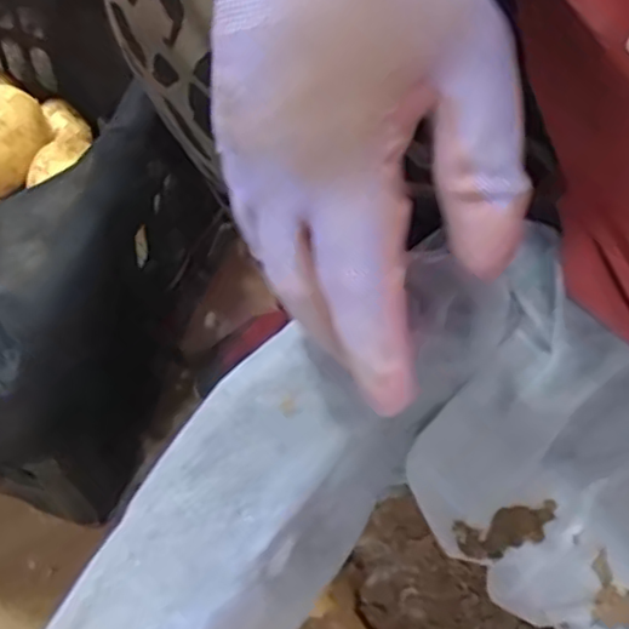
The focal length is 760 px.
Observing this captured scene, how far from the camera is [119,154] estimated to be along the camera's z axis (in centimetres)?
37.7

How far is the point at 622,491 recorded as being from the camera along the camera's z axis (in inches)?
17.16

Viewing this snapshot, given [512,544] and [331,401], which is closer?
[331,401]

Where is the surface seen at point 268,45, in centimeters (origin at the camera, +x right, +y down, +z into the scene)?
(-1.3, -7.5, 21.1)

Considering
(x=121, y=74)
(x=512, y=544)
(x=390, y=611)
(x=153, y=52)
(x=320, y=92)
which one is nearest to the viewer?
(x=320, y=92)

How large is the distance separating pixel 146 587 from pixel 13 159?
0.403m

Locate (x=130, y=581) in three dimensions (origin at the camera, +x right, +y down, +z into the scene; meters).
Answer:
(-0.071, 0.103, 0.290)

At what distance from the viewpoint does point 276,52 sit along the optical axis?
209mm

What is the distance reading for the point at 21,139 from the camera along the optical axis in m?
0.584

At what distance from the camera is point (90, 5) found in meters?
0.539

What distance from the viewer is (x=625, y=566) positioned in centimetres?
45.3

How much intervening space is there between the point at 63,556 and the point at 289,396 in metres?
0.306

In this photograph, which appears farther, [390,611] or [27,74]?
[27,74]

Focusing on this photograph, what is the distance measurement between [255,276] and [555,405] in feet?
1.117

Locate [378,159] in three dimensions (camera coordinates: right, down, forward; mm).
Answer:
(17, -42, 207)

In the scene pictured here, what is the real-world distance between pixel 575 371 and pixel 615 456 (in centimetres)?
9.3

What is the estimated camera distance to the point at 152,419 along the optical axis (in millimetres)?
597

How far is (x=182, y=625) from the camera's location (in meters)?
0.279

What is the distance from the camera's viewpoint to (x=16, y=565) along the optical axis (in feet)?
1.782

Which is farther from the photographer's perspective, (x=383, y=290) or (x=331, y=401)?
(x=331, y=401)

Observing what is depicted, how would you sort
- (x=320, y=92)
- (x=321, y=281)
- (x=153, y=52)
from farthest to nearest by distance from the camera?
(x=153, y=52) → (x=321, y=281) → (x=320, y=92)

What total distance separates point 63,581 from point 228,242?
1.032 feet

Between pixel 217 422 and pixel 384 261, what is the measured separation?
14.6 centimetres
